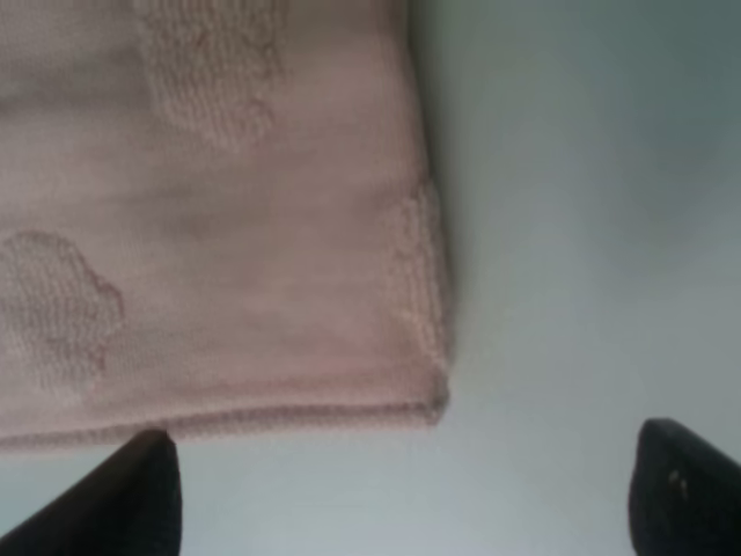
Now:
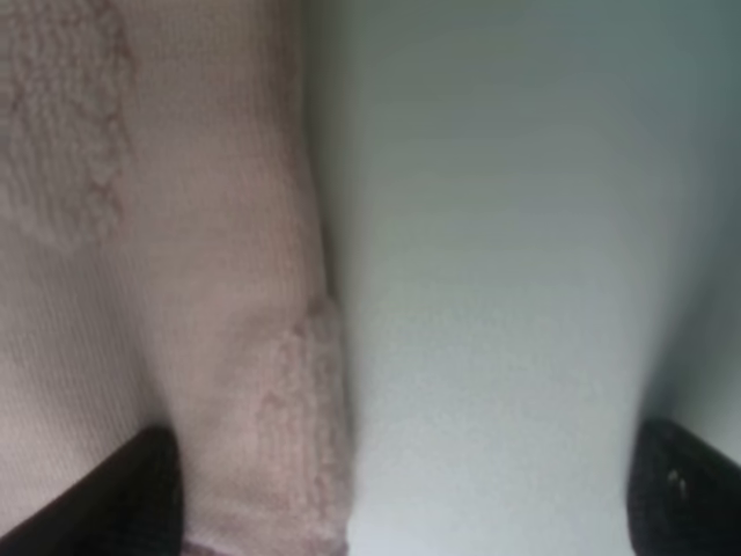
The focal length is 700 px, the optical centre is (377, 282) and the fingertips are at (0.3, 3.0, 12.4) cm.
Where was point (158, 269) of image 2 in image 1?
[303, 159]
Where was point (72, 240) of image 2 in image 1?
[239, 142]
